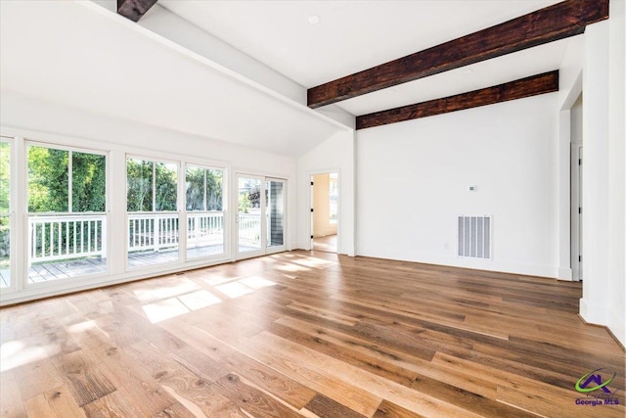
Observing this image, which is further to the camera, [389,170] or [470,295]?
[389,170]

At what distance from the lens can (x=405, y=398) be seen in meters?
1.57

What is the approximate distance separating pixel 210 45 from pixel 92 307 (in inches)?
130

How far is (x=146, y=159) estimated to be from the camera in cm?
436

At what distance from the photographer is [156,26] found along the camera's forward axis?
8.96ft

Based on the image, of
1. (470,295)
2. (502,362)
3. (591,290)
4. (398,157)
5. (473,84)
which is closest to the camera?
(502,362)

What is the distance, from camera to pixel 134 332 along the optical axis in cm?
243

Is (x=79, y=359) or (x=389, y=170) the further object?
(x=389, y=170)

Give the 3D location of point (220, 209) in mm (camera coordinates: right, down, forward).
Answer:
(-1889, 20, 5516)

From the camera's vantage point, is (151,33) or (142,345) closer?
(142,345)

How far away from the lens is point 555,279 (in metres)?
4.07

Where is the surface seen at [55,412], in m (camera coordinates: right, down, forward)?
(-1.43, 1.13, 1.49)

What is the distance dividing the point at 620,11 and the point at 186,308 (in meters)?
4.95

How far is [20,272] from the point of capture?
10.5 feet

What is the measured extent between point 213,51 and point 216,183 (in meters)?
2.76

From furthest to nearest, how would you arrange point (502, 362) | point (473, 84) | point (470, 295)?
point (473, 84), point (470, 295), point (502, 362)

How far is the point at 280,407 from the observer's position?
4.94 feet

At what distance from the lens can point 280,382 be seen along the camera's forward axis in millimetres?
1727

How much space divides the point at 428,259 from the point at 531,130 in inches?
107

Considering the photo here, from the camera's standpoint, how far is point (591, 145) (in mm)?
2588

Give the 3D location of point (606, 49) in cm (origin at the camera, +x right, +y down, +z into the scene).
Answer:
(273, -148, 251)

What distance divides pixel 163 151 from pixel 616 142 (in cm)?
560

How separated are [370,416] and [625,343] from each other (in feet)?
7.27
